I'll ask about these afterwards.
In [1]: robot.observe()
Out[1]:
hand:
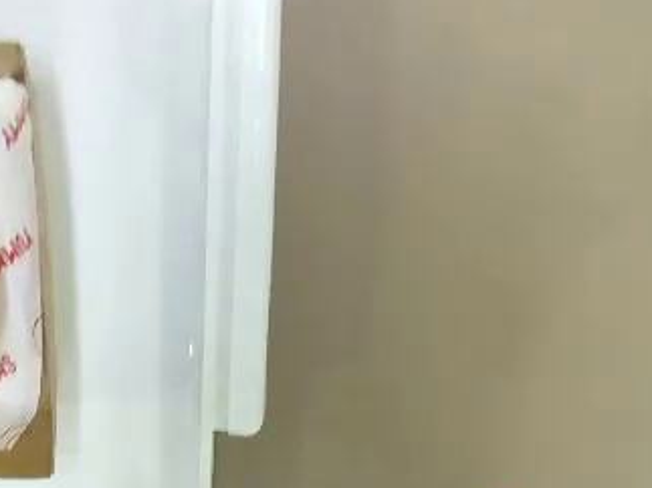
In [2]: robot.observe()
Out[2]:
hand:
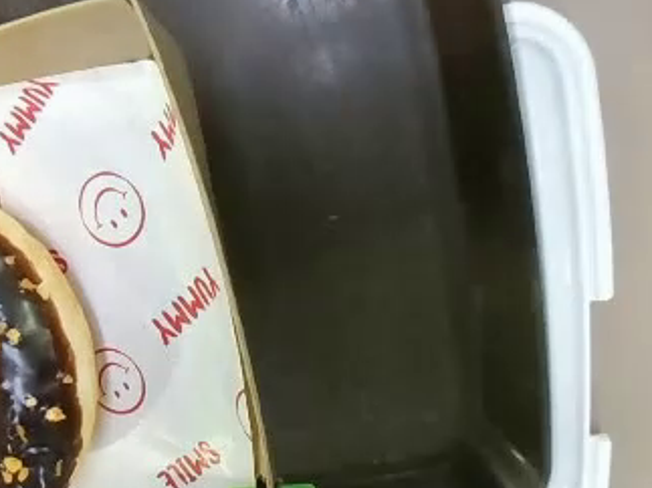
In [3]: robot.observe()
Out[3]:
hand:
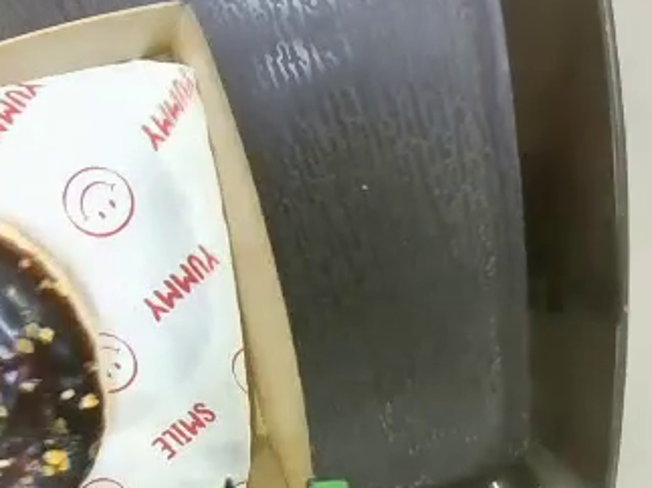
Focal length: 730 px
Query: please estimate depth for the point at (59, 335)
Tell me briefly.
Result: Along the camera's viewing axis, the point at (59, 335) is 15.7 centimeters out.
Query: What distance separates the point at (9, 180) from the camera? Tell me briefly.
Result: From where the picture was taken, the point at (9, 180) is about 16.0 centimeters away.
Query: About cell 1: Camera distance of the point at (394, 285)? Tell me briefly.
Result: The z-distance from the camera to the point at (394, 285) is 23.7 centimeters.
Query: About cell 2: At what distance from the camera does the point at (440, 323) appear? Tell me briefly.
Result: From the lens, the point at (440, 323) is about 25.4 centimeters away.
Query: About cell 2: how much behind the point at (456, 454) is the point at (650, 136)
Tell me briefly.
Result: The difference in camera distance, the point at (650, 136) minus the point at (456, 454), is 16.2 centimeters.
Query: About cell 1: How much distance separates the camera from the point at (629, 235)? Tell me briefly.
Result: The estimated depth of the point at (629, 235) from the camera is 23.9 centimeters.
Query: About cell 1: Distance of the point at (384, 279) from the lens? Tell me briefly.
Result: The depth of the point at (384, 279) is 23.6 centimeters.
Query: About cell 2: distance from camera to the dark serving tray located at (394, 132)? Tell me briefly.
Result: Measured from the camera, the dark serving tray located at (394, 132) is 23.9 centimeters away.
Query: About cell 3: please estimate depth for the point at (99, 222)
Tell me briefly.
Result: Seen from the camera, the point at (99, 222) lies at a depth of 16.5 centimeters.
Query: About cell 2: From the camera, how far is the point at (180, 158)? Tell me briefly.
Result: The point at (180, 158) has a depth from the camera of 15.5 centimeters.
